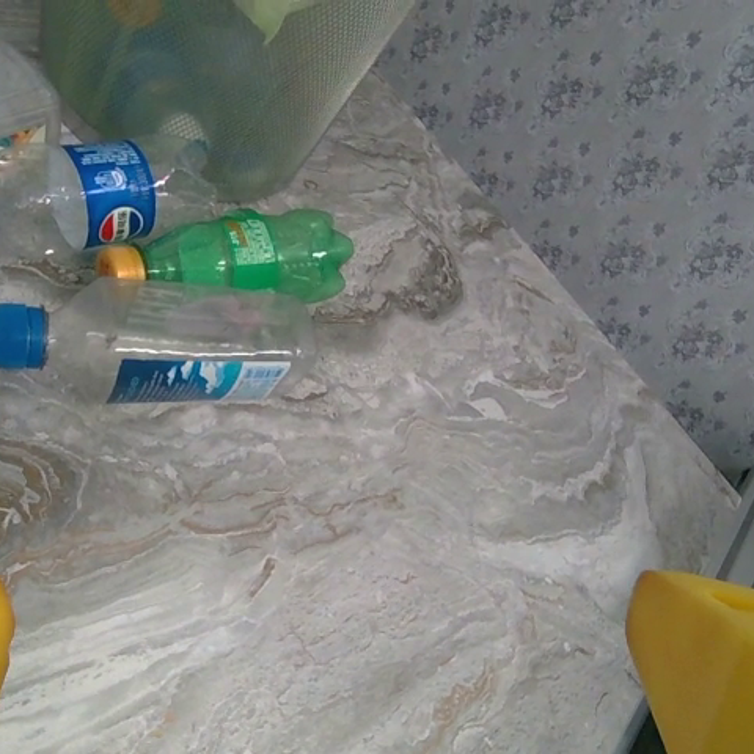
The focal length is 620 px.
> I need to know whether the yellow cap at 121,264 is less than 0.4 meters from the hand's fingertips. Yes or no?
Yes
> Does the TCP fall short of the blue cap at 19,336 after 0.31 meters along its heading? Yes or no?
No
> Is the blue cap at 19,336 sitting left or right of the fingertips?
Left
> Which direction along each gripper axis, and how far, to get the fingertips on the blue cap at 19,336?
Left 0.134 meters; down 0.031 meters; forward 0.188 meters
